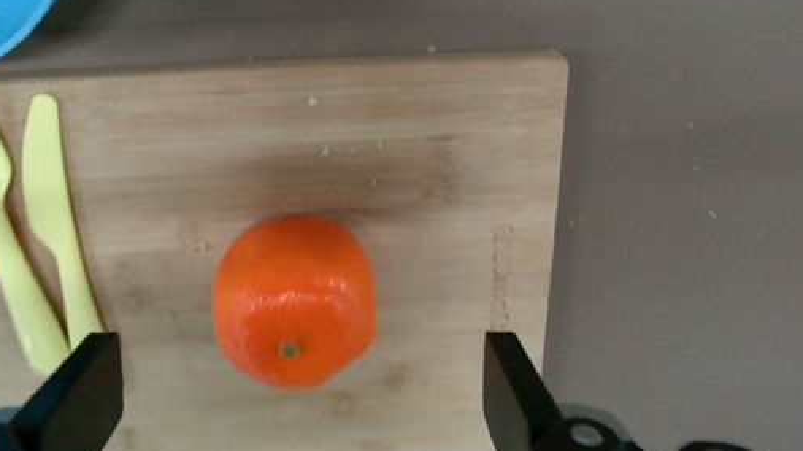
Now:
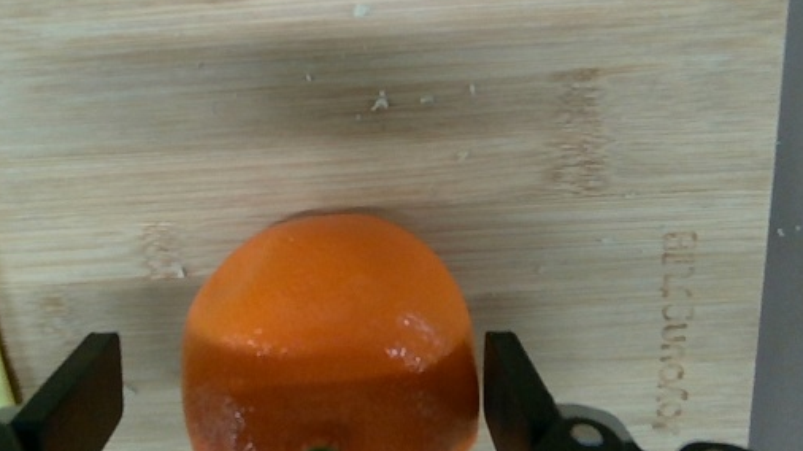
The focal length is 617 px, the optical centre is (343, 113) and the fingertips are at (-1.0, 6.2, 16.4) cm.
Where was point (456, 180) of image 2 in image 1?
[370, 195]
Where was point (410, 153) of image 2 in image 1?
[342, 180]
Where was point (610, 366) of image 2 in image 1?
[462, 300]
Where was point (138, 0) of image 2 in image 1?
[178, 92]
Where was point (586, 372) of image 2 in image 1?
[447, 303]
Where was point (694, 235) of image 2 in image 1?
[511, 227]
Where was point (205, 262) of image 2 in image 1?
[219, 241]
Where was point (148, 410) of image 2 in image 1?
[182, 326]
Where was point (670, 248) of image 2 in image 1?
[497, 234]
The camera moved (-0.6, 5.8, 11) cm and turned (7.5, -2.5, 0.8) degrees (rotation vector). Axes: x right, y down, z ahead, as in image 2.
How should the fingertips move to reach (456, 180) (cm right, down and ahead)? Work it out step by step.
Same point in image 1: (370, 195)
Lens distortion: small
Corrected for the turn = (370, 195) rotated by (-7.5, 2.5, -0.8) degrees = (400, 279)
Shift in y = 279 - 180 = 99 px
Pixels from centre = 279 - 113 = 166 px
Depth = (focal length * move down - pixels from centre * move ahead) / shift = (617 * 5.8 - 166 * 11) / 99 = (3578.6 - 1826) / 99 = 1752.6 / 99 = 17.7 cm
Right of the camera = (x - centre x) * depth / focal length = (456 - 343) * 17.7 / 617 = 3.2 cm
Down from the camera = (y - centre y) * depth / focal length = (180 - 113) * 17.7 / 617 = 1.9 cm
From the fingertips = (right, down, depth) - fingertips = (3.2, 1.9, 17.7) - (-1.0, 6.2, 16.4) = (4.2, -4.3, 1.3) cm
If I closed now, would that point be between the fingertips? no
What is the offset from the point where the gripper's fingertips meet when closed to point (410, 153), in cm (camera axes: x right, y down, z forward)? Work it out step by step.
Same point in image 1: (342, 180)
Lens distortion: small
Corrected for the turn = (342, 180) rotated by (-7.5, 2.5, -0.8) degrees = (371, 263)
Shift in y = 263 - 153 = 110 px
Pixels from centre = 263 - 113 = 150 px
Depth = (focal length * move down - pixels from centre * move ahead) / shift = (617 * 5.8 - 150 * 11) / 110 = (3578.6 - 1650) / 110 = 1928.6 / 110 = 17.5 cm
Right of the camera = (x - centre x) * depth / focal length = (410 - 343) * 17.5 / 617 = 1.9 cm
Down from the camera = (y - centre y) * depth / focal length = (153 - 113) * 17.5 / 617 = 1.1 cm
From the fingertips = (right, down, depth) - fingertips = (1.9, 1.1, 17.5) - (-1.0, 6.2, 16.4) = (2.9, -5.1, 1.1) cm
If I closed now, would that point be between the fingertips? no
